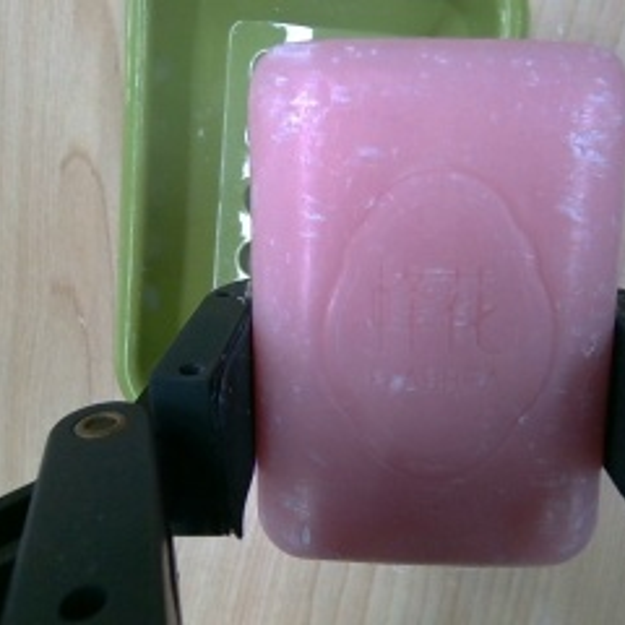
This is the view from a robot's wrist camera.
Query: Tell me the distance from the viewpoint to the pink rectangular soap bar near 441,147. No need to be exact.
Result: Approx. 7 cm.
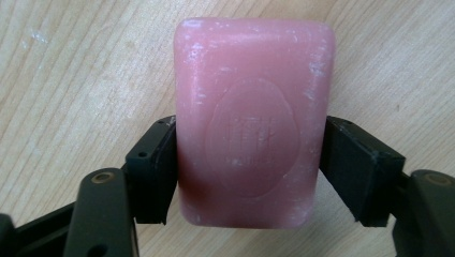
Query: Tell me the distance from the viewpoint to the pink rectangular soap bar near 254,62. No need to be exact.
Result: Approx. 6 cm.
